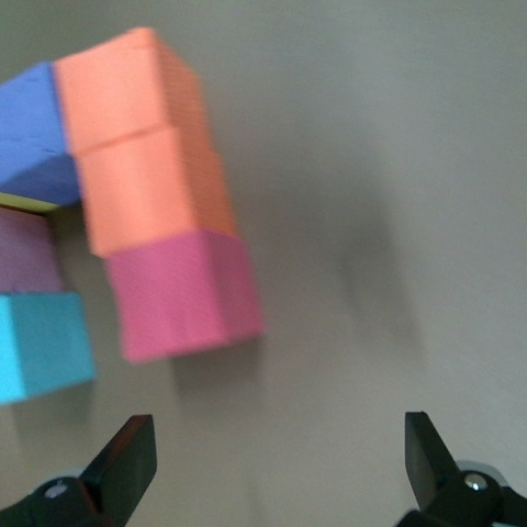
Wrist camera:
1. Gripper fingertips to the orange block at 154,187, straight line: more than 8.1 inches?
No.
2. In a straight line, is the deep pink block at 186,290 within 6 inches of where the gripper's fingertips are?
Yes.
